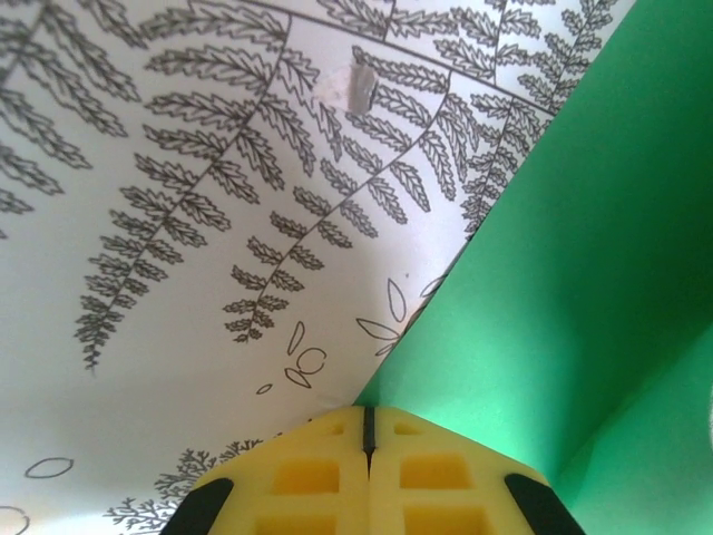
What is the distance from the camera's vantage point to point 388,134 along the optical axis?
0.07 m

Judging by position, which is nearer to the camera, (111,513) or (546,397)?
(111,513)

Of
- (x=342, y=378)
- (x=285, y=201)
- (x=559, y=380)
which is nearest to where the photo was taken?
(x=285, y=201)

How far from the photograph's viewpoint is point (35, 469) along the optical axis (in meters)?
0.07

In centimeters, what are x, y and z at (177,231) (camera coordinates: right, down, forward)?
(-2.6, -0.5, 6.1)

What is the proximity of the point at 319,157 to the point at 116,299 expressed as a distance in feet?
0.12

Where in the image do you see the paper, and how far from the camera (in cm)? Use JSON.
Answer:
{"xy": [557, 280], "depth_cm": 9.2}

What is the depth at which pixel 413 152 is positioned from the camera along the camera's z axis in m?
0.07

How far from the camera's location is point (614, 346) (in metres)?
0.11

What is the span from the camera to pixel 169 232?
60mm

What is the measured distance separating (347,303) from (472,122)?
3.7cm

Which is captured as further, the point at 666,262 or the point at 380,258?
the point at 666,262

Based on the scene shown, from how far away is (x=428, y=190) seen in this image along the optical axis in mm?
73

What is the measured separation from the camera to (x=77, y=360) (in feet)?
0.21

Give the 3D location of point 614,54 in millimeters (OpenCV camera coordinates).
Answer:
(44, -37, 74)

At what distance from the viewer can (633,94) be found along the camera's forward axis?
0.08 meters

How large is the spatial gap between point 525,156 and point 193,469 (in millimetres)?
85

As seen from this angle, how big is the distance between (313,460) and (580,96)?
7.7 cm
